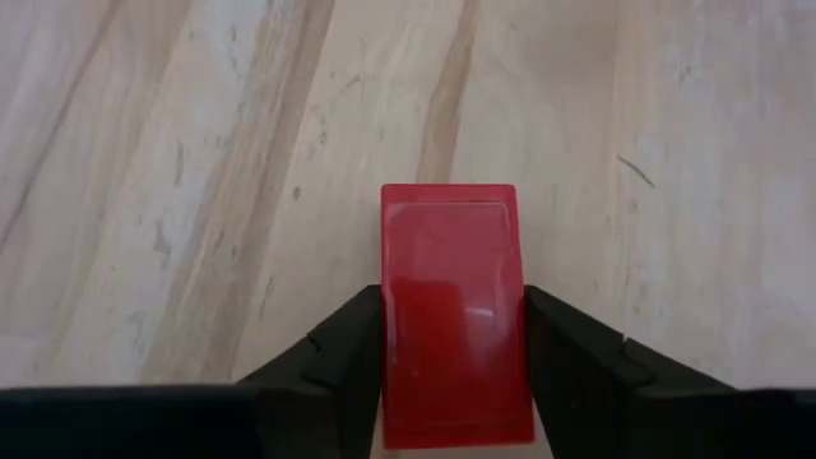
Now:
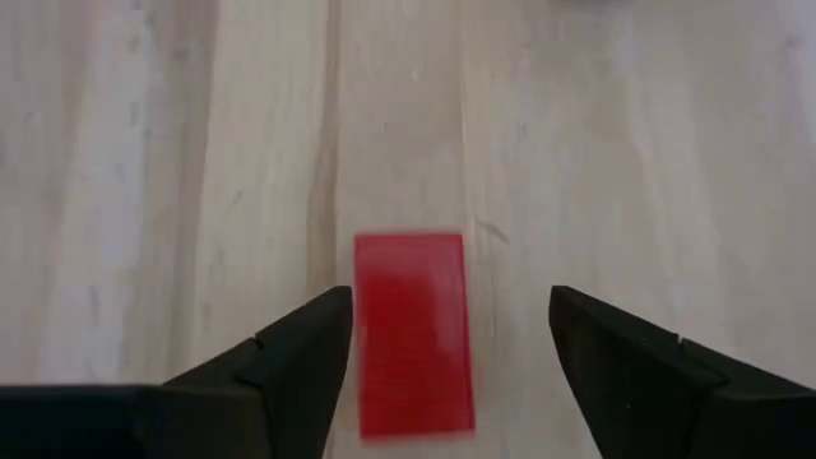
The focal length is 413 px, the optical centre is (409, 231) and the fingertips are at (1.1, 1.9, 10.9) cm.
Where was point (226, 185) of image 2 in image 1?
[345, 61]
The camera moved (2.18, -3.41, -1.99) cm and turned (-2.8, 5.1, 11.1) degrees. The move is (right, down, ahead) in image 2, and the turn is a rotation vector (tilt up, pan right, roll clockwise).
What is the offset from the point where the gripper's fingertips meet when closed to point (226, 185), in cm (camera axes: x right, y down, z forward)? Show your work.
Match in image 1: (345, 61)
Lens distortion: small
With the camera's turn undone = (345, 61) rotated by (2.8, -5.1, -11.1) degrees = (270, 53)
Disparity in y = 53 − 185 = -132 px
Pixels from centre = 53 − 231 = -178 px
Depth = (focal length × move down − pixels from centre × move ahead) ÷ disparity = (413 × (-3.41) − (-178) × (-1.99)) ÷ (-132) = (-1408.33 − 354.22) ÷ (-132) = -1762.55 ÷ (-132) = 13.4 cm
Right of the camera = (x − centre x) × depth ÷ focal length = (226 − 409) × 13.4 ÷ 413 = -5.9 cm
Down from the camera = (y − centre y) × depth ÷ focal length = (185 − 231) × 13.4 ÷ 413 = -1.5 cm
From the fingertips = (right, down, depth) − fingertips = (-5.9, -1.5, 13.4) − (1.1, 1.9, 10.9) = (-7.0, -3.4, 2.5) cm
Between the fingers? no
